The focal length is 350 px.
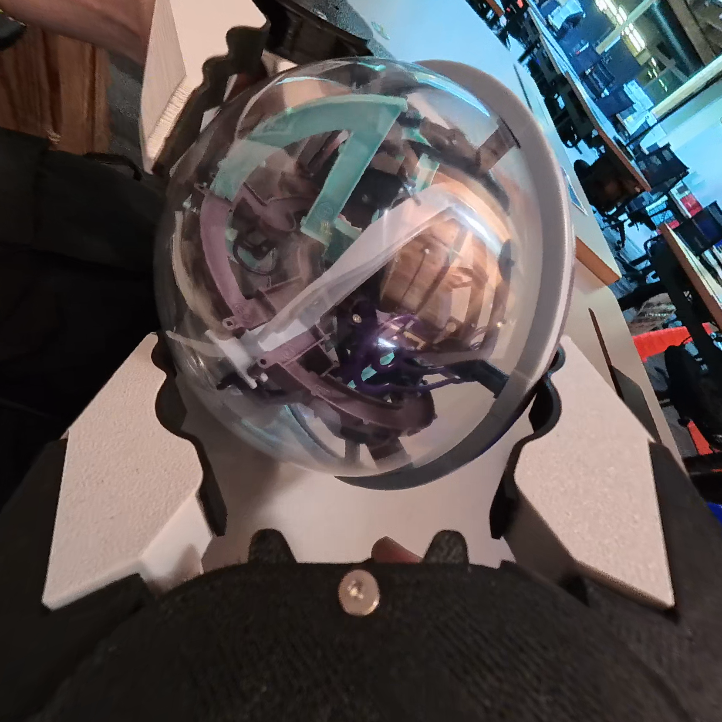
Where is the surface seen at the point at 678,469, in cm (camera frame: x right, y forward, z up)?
(6.5, 7.3, -2.2)

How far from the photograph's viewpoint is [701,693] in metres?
0.046

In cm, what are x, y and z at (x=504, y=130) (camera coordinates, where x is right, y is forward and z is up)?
(4.1, 9.7, 6.5)

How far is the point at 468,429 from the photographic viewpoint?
9.9 centimetres

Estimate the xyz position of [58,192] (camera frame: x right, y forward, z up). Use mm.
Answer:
(-213, 241, 120)

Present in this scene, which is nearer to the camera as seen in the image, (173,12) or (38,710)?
(38,710)

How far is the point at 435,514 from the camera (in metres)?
0.246

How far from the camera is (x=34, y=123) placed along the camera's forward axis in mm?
583

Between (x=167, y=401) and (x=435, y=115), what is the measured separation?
0.350ft

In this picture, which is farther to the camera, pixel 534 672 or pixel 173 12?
pixel 173 12

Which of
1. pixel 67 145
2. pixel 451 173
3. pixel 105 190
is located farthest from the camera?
pixel 67 145

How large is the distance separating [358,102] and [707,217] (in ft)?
16.443

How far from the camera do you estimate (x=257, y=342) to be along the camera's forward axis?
0.095 m

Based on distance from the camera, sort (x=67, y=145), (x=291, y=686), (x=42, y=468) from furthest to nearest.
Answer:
(x=67, y=145) > (x=42, y=468) > (x=291, y=686)

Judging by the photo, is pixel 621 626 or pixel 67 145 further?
pixel 67 145

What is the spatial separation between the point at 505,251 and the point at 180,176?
0.322 ft

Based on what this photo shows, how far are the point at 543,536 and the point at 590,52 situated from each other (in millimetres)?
6311

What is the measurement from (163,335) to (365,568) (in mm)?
97

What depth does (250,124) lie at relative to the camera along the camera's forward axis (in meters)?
0.099

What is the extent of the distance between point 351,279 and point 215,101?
0.269 ft

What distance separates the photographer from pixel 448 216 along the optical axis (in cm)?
9.0

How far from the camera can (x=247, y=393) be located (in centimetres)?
10.2

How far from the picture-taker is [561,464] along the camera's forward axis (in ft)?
0.242
